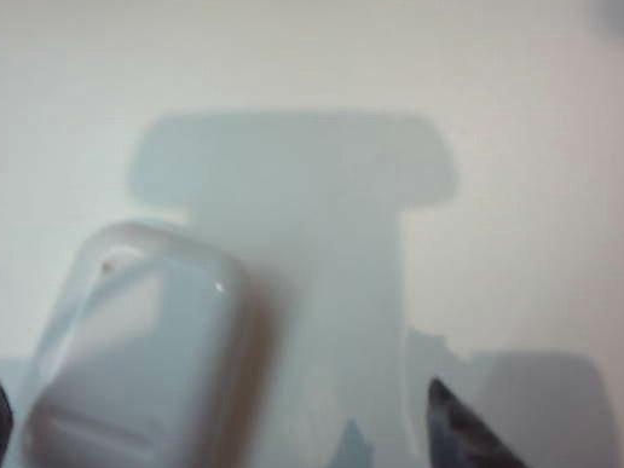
the earphone case at (133, 357) sideways distance from gripper ... left by 19mm
end effector to the earphone case at (133, 357) axial ... 16mm
